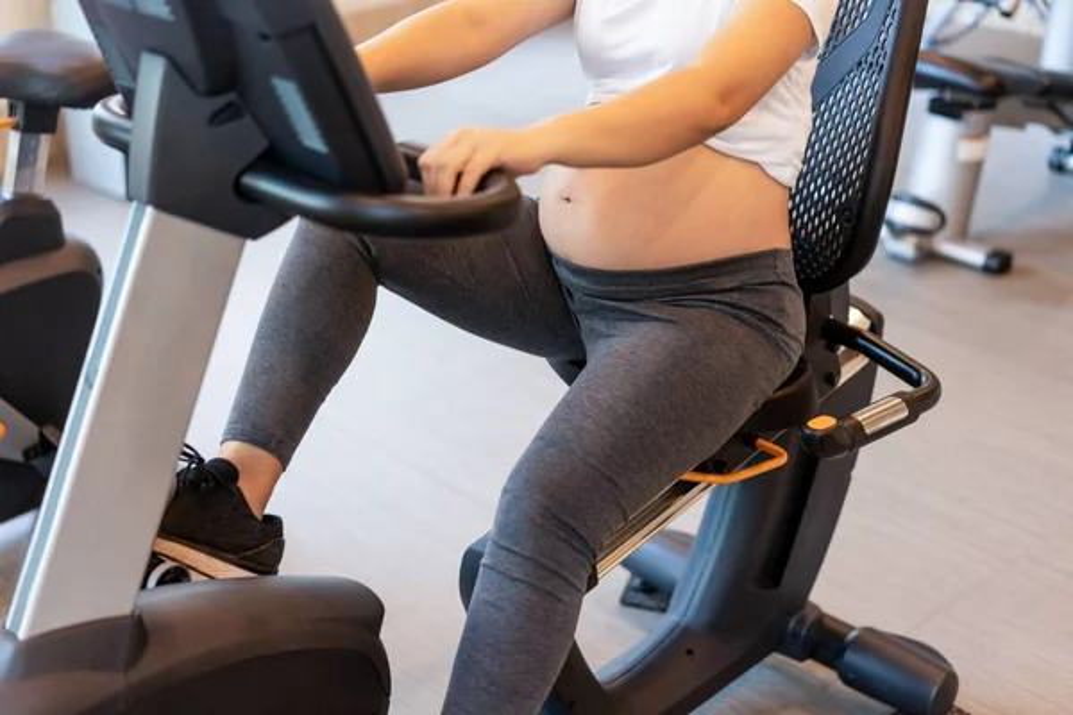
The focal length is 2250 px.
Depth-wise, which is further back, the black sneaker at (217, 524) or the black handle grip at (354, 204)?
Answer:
black sneaker
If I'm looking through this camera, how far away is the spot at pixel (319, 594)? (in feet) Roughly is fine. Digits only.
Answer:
9
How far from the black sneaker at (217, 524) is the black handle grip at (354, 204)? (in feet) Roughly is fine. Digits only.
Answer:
2
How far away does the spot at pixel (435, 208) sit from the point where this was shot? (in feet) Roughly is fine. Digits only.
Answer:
7
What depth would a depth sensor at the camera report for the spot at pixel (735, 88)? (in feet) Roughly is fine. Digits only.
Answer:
9
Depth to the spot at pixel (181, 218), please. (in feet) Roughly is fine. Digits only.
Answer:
8
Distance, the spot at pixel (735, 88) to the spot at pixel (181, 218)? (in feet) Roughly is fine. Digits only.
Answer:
2
